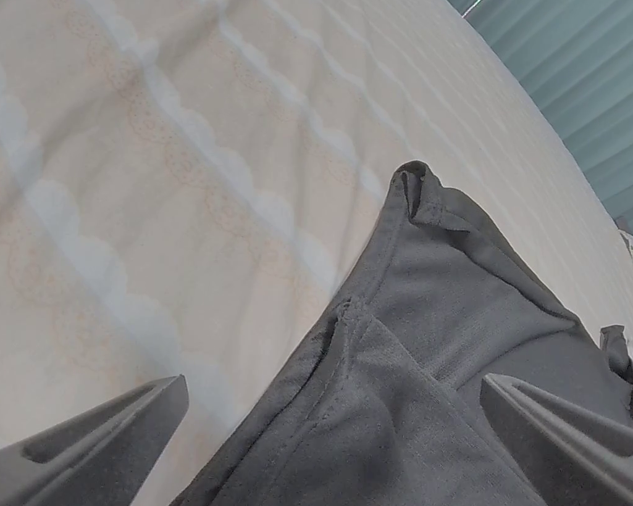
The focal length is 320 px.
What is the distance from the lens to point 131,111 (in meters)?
0.128

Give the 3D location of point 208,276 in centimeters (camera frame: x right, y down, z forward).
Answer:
(-4.3, 1.0, 12.4)

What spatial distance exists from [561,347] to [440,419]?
20.5 cm

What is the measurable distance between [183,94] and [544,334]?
0.319 m

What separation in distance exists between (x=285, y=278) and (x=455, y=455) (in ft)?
0.392

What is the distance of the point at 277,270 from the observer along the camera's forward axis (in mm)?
141

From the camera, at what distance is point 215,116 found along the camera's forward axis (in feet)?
0.508

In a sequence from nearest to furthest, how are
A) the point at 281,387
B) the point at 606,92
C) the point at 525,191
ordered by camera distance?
the point at 281,387 < the point at 525,191 < the point at 606,92

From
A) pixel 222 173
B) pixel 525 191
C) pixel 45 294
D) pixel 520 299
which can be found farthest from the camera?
pixel 525 191

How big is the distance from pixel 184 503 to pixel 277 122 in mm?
183

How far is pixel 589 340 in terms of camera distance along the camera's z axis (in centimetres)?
29.6

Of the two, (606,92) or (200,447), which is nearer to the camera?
(200,447)

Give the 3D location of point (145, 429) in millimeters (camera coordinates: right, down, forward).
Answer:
(-43, 45, 71)

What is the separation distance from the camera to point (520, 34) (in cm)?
109.9

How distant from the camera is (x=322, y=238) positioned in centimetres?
16.1

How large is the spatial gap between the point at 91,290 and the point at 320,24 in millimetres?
286

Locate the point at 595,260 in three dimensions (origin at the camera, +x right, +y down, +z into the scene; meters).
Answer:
(0.548, 0.026, 0.502)

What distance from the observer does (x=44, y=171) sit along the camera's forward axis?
98mm

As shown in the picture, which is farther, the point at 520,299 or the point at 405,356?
the point at 520,299

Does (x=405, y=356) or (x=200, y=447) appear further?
(x=405, y=356)

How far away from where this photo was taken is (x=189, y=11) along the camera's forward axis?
0.166 metres

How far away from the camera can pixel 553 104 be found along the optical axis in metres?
1.201

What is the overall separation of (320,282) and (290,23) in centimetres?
22.3
